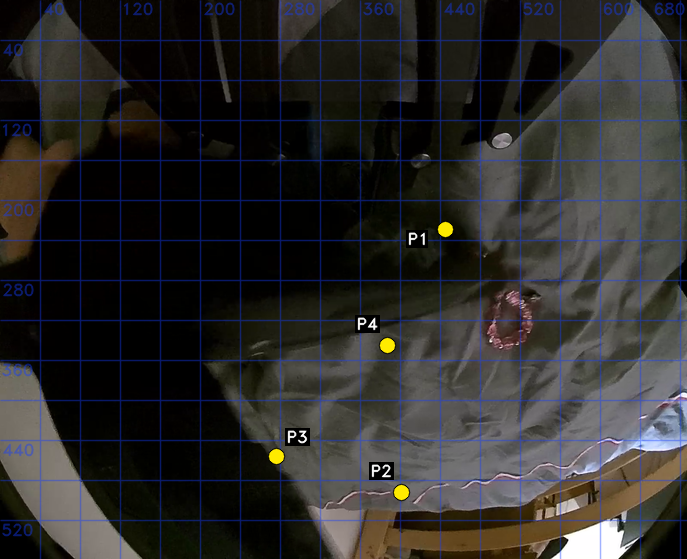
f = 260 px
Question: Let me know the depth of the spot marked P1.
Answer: Approximately 11.3 cm.

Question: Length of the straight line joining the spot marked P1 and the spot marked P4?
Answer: About 7.7 cm, straight-line.

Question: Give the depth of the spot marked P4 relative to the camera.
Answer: It's 15.3 cm away.

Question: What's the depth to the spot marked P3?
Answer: Close to 31.9 cm.

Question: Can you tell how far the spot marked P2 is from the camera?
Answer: Somewhere near 29.3 cm.

